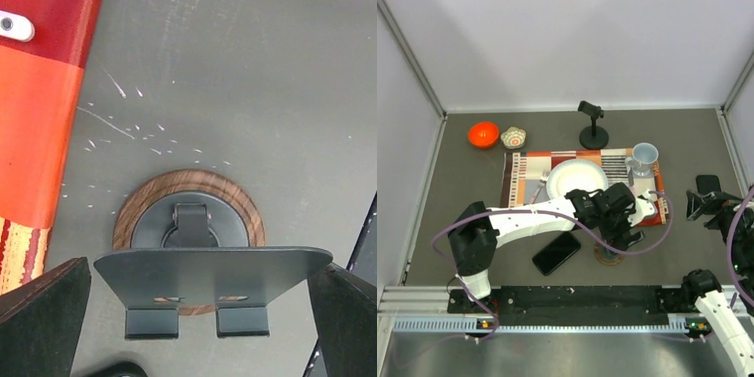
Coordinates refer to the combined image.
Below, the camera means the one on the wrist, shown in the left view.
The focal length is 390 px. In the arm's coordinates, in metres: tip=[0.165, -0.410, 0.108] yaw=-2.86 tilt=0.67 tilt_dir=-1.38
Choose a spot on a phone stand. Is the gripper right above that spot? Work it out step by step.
Phone stand: pixel (209, 277)
Where the gripper would land: (197, 267)
Error right in the image: about 0.003 m
Error up in the image: about 0.005 m (measured in the arm's xy plane; from this camera angle, the point appears below the landing spot)
Image right, in the arm's axes = (cos(yaw), sin(yaw)) = (cos(-2.86), sin(-2.86)) = (-0.961, -0.278)
Image up, in the arm's axes = (-sin(yaw), cos(yaw)) = (0.278, -0.961)
Move = error right * image right + error up * image up = 0.003 * (-0.961, -0.278) + 0.005 * (0.278, -0.961) = (-0.001, -0.006) m
Goal = tip + move = (0.165, -0.410) + (-0.001, -0.006) = (0.164, -0.416) m
Distance to move = sqrt((-0.001)^2 + (-0.006)^2) = 0.006 m
Lined up (within 0.02 m)? 0.006 < 0.02, so yes
